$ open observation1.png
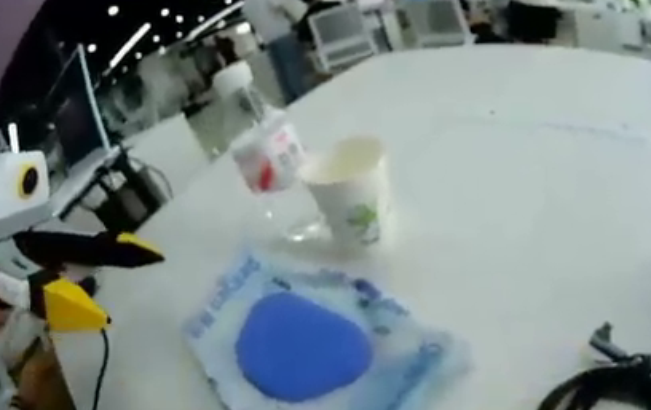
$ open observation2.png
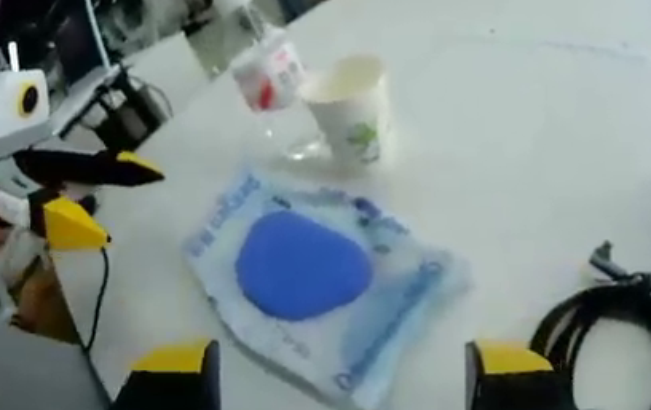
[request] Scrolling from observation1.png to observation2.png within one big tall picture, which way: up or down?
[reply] Down
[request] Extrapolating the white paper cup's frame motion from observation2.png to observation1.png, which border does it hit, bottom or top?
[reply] Bottom
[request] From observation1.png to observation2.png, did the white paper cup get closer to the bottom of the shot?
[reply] No
